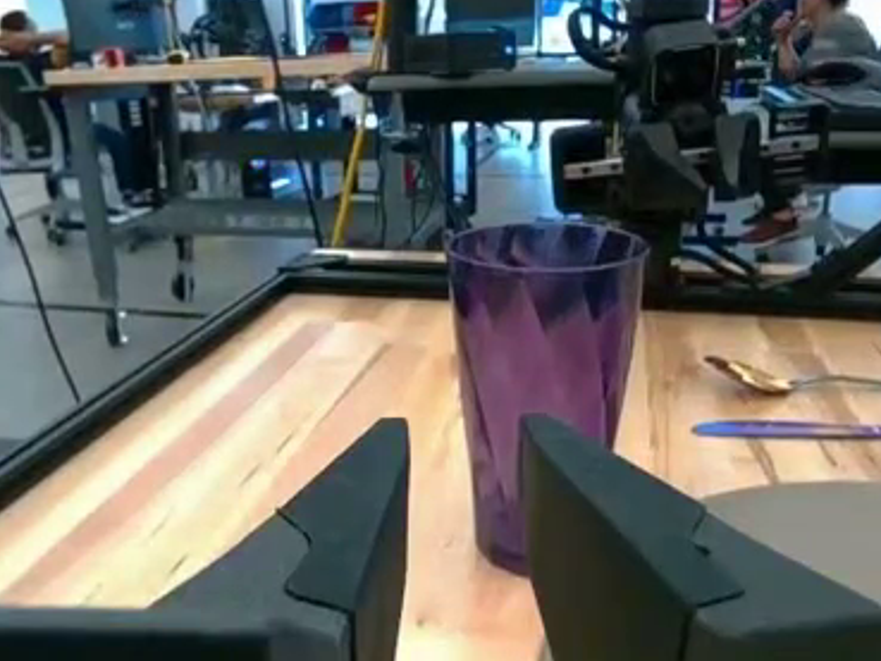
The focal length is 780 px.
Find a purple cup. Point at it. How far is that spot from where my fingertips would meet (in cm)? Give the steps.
Where the fingertips would meet: at (470, 456), depth ~ 11.0 cm
Purple cup: at (547, 278), depth ~ 31.4 cm
Ahead = object depth - fingertip depth = 31.4 - 11.0 = 20.4 cm
Right of the fingertips ~ 5.0 cm
Down from the fingertips ~ -3.7 cm
Straight-line distance = sqrt(ahead**2 + right**2 + down**2) = sqrt(20.4**2 + 5.0**2 + (-3.7)**2) = 21.3 cm
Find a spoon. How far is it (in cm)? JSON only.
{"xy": [750, 375], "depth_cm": 56.4}
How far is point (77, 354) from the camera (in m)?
2.85
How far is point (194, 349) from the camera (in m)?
0.66
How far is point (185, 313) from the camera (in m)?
3.20
